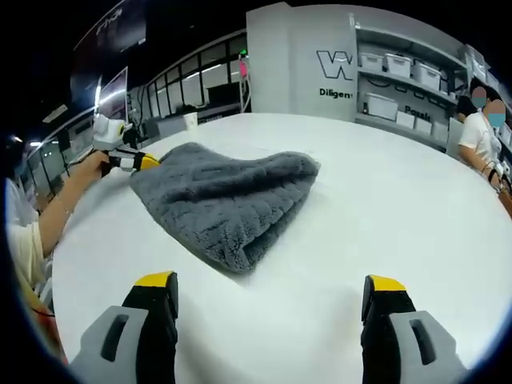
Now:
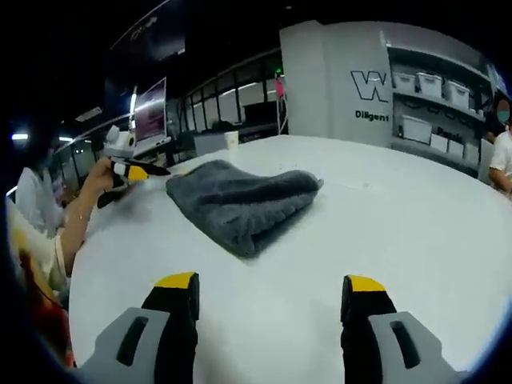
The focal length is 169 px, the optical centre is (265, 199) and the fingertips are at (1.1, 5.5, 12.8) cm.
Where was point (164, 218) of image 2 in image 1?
[131, 219]
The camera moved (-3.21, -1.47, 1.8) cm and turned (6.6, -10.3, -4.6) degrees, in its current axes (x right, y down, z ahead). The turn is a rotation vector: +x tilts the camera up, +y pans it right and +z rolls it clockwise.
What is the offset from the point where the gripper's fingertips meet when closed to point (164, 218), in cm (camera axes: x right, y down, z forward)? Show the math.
Match in image 1: (131, 219)
Lens distortion: too large to triangulate
Depth: about 24.9 cm
Right of the camera: about -17.1 cm
Down from the camera: about 3.2 cm
Offset = (right, down, depth) - fingertips = (-17.1, 3.2, 24.9) - (1.1, 5.5, 12.8) = (-18.2, -2.3, 12.1) cm
Would closing now pinch that exact spot? no
